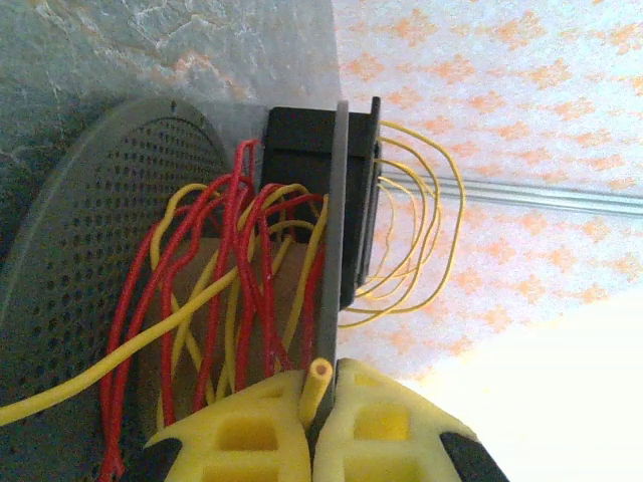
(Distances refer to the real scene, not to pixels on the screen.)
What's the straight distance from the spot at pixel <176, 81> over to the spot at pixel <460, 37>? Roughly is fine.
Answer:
442 millimetres or so.
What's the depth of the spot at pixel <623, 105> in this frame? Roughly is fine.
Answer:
It's about 559 millimetres away.
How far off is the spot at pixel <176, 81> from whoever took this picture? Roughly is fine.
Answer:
The depth is 165 millimetres.
